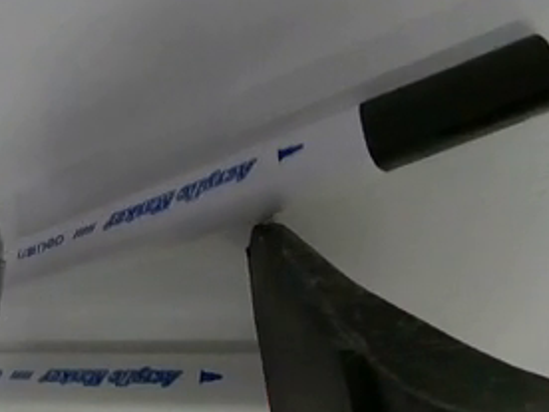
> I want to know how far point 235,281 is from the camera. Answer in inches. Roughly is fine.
6 inches
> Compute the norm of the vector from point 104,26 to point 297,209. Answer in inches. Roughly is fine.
2 inches
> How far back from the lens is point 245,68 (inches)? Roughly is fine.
5 inches
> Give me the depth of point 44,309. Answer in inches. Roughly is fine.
7 inches
